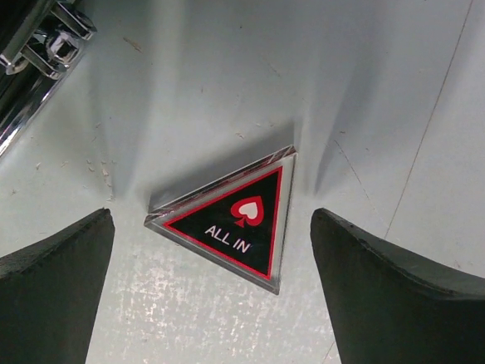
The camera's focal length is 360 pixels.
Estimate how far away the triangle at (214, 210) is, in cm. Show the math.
Physical size ≈ 5.2 cm
Edges: (166, 204), (286, 220)
Size in the image = √((286 - 166)² + (220 - 204)²) = 121 px
Distance from the camera = focal length · physical size / size in the image = 360 · 5.2 / 121 = 15.5 cm
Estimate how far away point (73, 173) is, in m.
0.15
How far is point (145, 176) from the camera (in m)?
0.15
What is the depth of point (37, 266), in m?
0.09
